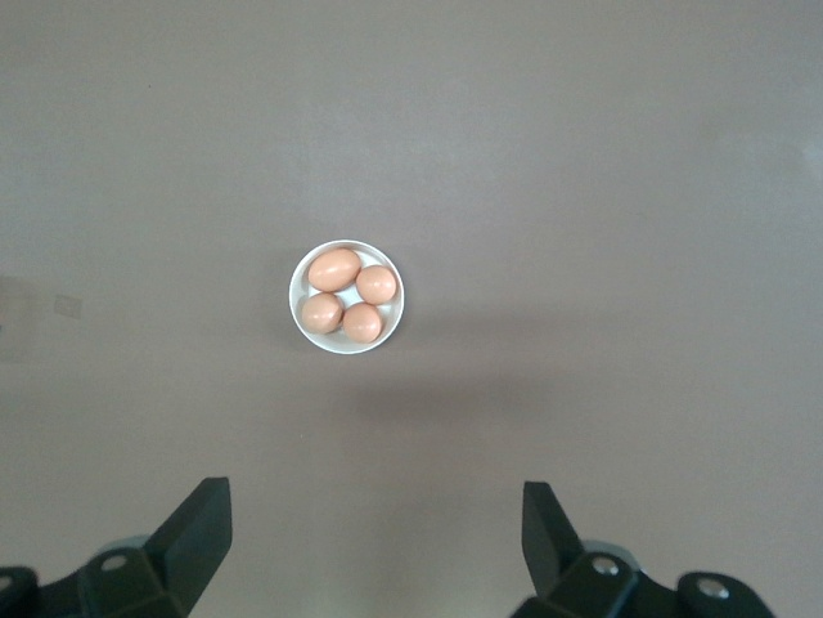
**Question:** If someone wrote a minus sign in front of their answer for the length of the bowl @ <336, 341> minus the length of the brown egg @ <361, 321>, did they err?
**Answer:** yes

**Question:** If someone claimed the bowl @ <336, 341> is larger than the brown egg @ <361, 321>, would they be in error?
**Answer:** no

